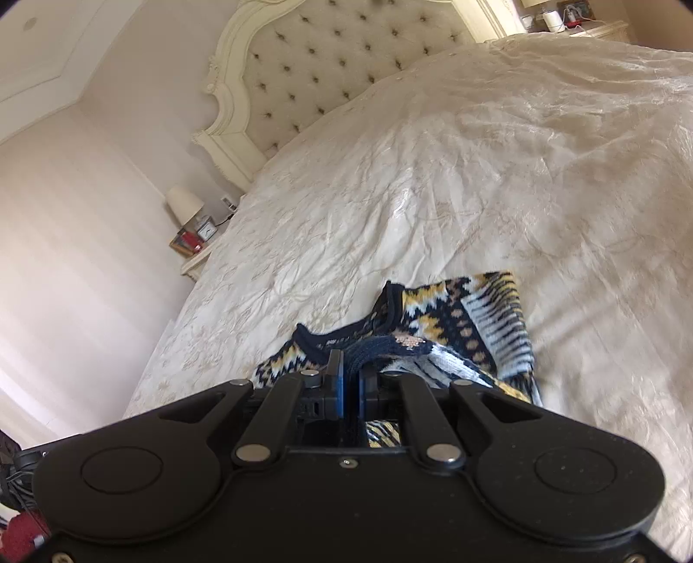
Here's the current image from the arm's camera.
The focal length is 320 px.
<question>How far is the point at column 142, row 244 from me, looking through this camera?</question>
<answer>I'd estimate 169.9 cm.</answer>
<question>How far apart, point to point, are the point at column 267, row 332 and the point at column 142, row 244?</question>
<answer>About 163.4 cm.</answer>
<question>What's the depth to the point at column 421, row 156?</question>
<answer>About 73.1 cm.</answer>
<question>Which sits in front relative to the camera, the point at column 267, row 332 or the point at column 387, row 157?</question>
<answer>I'd say the point at column 267, row 332.</answer>
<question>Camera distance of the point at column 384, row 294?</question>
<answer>It's about 44.3 cm away.</answer>
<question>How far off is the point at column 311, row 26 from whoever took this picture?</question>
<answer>Depth: 121.2 cm.</answer>
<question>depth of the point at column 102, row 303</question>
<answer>The depth is 132.9 cm.</answer>
